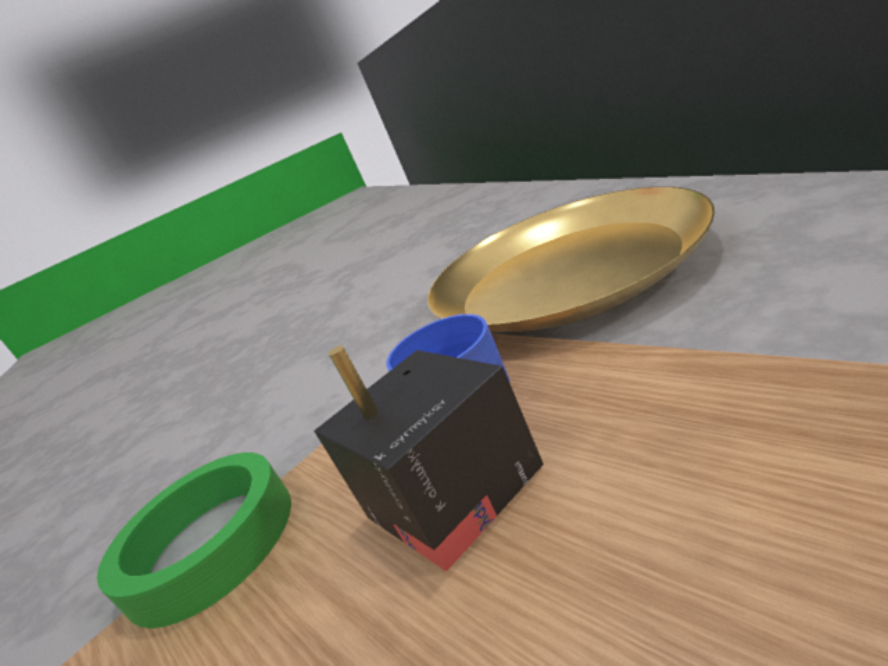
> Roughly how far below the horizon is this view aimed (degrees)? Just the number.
23
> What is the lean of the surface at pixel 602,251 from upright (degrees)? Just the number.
90
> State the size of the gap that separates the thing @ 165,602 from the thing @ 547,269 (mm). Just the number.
147
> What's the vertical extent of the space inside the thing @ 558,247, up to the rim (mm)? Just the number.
20
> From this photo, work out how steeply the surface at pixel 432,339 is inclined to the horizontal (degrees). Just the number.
90
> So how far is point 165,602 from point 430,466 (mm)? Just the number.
151
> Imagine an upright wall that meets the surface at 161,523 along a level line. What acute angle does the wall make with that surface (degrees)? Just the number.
0
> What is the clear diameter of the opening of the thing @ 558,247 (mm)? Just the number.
216
